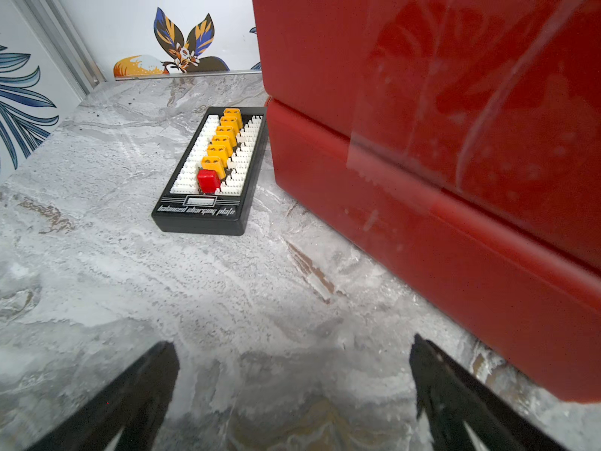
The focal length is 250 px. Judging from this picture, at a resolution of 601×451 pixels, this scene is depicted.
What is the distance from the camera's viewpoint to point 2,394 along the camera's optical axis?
0.442ft

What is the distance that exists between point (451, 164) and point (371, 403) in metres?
0.11

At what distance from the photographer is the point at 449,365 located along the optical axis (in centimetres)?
8.4

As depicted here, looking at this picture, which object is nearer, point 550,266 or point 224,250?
point 550,266

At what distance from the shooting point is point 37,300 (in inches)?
6.48

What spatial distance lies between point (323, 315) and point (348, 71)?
12.2 cm

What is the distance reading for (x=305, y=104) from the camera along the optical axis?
133 mm

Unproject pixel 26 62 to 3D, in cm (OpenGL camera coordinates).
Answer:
(-33.4, 18.5, -29.1)

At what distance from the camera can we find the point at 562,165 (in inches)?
2.79

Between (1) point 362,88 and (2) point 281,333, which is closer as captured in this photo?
(1) point 362,88

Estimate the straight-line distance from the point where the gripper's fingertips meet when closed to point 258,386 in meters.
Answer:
0.05

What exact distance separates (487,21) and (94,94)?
17.43 inches

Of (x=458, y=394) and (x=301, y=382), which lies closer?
(x=458, y=394)

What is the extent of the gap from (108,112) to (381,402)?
1.289 feet

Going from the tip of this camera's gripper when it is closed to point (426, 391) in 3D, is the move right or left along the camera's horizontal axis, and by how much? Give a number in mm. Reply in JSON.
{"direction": "right", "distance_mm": 49}

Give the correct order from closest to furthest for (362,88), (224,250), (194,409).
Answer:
(362,88) → (194,409) → (224,250)

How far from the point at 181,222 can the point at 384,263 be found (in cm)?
14.3

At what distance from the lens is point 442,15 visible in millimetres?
71

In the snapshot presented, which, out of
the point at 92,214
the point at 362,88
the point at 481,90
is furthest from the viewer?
the point at 92,214

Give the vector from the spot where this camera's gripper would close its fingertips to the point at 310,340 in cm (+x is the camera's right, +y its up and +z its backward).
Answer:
(0.8, -1.5, -5.0)

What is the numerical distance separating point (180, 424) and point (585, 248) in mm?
175

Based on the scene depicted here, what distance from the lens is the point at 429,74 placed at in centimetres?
8.2

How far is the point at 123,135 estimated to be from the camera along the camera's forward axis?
0.27 metres

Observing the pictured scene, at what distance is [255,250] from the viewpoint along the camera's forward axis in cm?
18.2

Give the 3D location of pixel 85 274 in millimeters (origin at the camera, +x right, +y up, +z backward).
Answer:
(-150, -32, -174)

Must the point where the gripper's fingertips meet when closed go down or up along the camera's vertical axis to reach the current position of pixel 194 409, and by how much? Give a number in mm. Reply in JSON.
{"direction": "down", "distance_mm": 40}

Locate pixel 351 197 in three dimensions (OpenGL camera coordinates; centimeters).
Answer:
(2.9, 1.6, -14.7)
